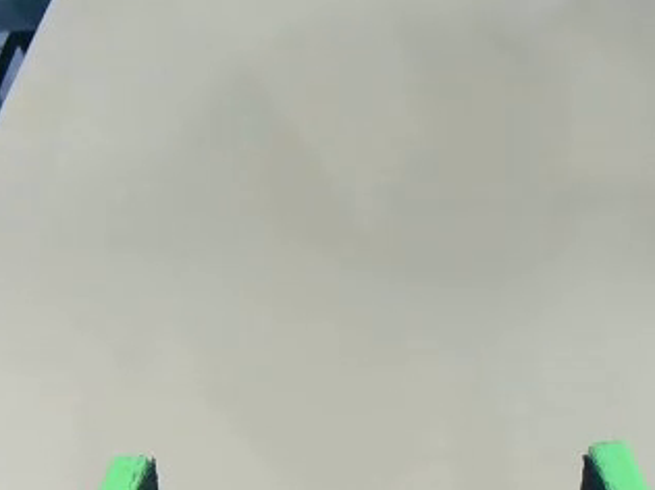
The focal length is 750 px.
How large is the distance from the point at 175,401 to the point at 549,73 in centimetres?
29.7

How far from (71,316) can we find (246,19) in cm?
23.0

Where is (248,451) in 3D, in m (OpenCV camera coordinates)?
(-0.037, 0.095, 0.340)

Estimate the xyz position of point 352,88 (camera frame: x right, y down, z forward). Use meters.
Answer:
(0.015, -0.095, 0.450)

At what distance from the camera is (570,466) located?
0.328m

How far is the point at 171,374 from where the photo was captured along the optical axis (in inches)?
14.22

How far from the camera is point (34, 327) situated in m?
0.379

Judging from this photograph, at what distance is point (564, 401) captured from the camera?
1.128 ft

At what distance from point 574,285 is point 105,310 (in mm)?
244

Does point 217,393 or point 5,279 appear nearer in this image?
point 217,393

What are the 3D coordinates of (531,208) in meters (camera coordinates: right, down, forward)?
(0.111, -0.020, 0.401)

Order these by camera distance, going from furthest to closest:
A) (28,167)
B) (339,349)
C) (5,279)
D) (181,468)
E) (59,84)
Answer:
(59,84)
(28,167)
(5,279)
(339,349)
(181,468)

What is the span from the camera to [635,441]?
331 mm

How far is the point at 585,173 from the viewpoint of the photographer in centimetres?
41.2

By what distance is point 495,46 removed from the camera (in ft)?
1.529

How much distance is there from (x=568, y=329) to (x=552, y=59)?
0.189 meters

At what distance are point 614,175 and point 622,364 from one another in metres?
0.117

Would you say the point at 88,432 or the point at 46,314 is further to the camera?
the point at 46,314

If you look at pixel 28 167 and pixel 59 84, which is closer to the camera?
pixel 28 167

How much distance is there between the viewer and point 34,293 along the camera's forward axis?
15.31 inches

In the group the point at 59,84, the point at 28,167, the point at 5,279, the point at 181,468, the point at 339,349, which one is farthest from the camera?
the point at 59,84

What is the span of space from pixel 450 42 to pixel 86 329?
0.283 meters

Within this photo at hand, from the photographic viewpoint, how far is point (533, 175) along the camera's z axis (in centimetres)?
41.3
